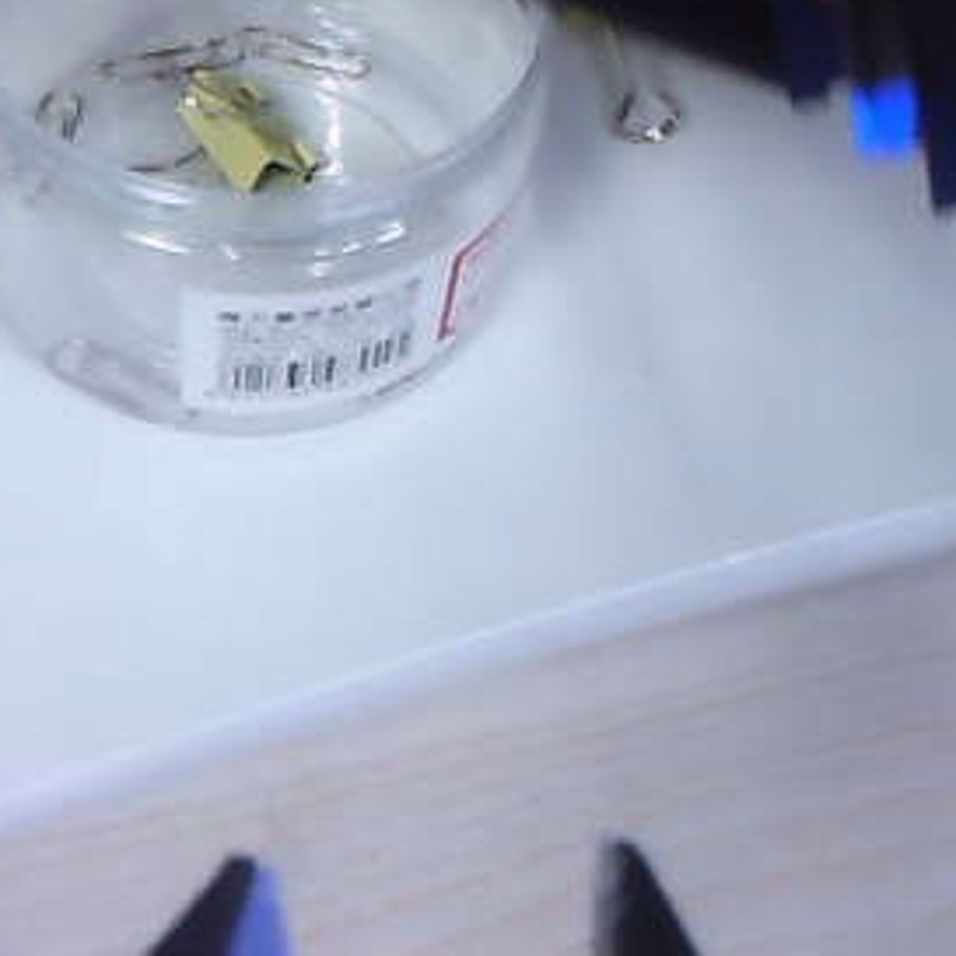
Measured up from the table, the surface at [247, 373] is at 2cm.
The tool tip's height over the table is 16cm.
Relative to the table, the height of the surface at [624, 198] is 0cm.
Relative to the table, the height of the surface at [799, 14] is 12cm.
